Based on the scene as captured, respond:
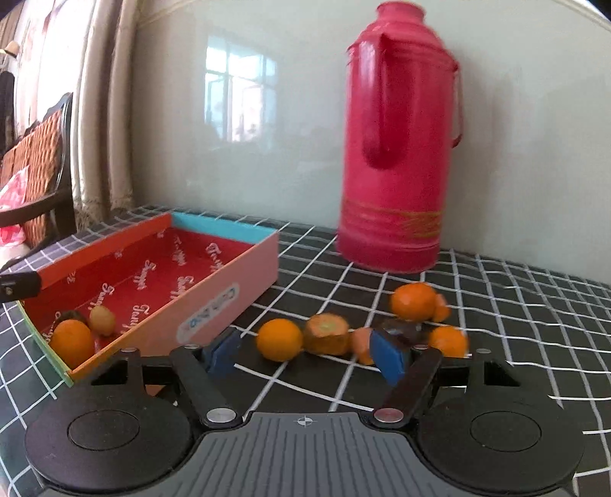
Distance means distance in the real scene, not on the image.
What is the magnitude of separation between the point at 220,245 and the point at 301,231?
0.17 metres

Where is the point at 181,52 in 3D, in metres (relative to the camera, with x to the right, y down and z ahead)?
(-0.284, -0.490, 0.485)

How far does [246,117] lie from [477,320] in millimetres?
507

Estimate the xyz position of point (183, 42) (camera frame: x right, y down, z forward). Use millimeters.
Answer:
(-280, -516, 473)

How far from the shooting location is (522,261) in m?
0.39

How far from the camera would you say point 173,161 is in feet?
1.96

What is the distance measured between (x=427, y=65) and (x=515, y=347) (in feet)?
0.99

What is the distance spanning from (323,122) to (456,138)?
0.22 m

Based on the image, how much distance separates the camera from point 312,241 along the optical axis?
42.5 cm

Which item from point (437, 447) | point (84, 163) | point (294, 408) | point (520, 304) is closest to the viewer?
point (437, 447)

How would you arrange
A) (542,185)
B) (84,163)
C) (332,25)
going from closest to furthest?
(542,185), (332,25), (84,163)

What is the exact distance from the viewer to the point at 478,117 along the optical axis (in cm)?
34.3

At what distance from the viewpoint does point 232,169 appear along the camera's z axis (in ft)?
1.79

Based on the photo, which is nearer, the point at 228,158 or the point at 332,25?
the point at 332,25

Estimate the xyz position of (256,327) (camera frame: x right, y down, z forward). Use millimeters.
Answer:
(-40, 54, 239)

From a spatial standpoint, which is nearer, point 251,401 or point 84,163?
point 251,401

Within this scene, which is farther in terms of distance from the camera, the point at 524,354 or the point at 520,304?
the point at 520,304

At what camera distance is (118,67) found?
0.46 meters

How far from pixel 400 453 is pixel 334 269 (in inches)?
11.88

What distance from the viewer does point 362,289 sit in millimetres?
301

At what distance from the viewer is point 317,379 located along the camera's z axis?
18.7cm

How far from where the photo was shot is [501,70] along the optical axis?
292mm

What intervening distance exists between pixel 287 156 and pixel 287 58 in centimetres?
19.0
